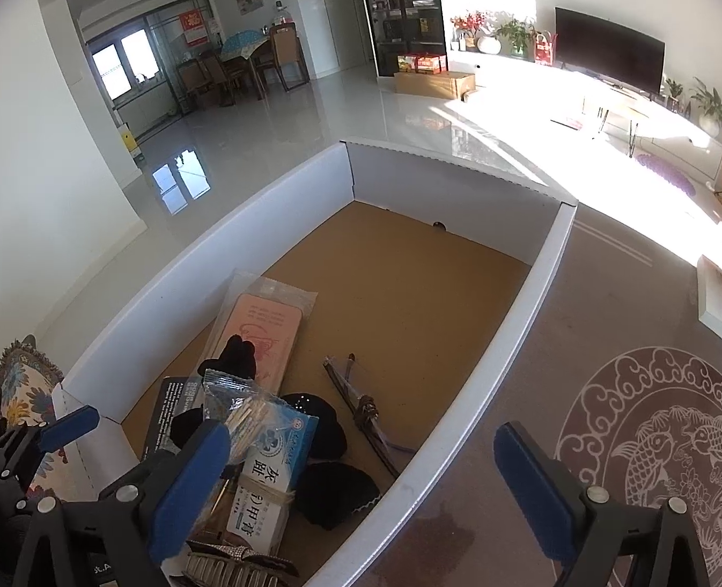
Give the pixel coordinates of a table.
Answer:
(542, 337)

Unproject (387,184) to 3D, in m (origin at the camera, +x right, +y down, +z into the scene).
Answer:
(0.029, -0.125, 0.364)

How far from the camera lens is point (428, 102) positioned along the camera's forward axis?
8.830ft

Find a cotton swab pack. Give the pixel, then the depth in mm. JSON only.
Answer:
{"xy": [242, 412], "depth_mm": 170}

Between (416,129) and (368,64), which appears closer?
(416,129)

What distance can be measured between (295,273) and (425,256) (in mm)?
134

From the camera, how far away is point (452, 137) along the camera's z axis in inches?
83.58

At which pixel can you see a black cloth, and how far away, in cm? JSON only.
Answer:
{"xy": [239, 356], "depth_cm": 20.9}

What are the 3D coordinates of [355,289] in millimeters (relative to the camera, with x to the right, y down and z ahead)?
(-5, -4, 314)

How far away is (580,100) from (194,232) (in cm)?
300.6

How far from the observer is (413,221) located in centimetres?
36.7

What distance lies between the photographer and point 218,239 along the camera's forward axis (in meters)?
0.28

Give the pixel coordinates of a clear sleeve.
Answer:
(263,327)

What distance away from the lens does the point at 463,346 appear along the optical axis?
0.25 metres

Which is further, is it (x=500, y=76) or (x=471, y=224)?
(x=500, y=76)

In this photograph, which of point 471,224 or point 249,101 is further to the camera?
point 249,101

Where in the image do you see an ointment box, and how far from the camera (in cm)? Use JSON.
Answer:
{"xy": [263, 498], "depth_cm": 15.8}

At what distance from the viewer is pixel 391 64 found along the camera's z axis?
3084 millimetres

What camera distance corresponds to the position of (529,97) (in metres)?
2.24

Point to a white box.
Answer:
(488,369)

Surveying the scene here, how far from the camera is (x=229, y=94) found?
3.85 m

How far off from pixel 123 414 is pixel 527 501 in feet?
1.07

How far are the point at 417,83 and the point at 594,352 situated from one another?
3217 millimetres
